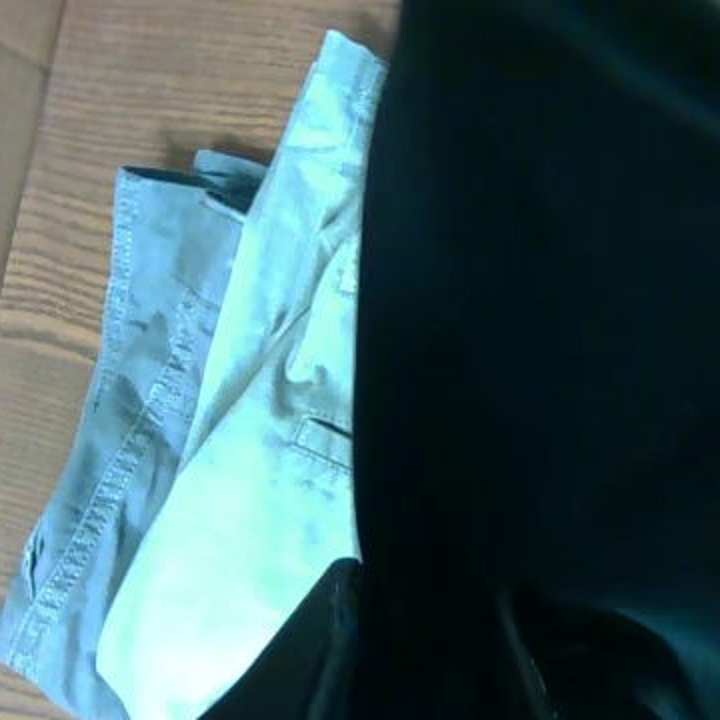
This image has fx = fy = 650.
Q: lateral offset of the black fabric at pixel (709, 361) from the end effector's fingertips. Measure in mm.
Answer: right by 108 millimetres
How far should I advance the hand so its fingertips are level with the black fabric at pixel (709, 361)? Measure in mm.
Answer: 152 millimetres
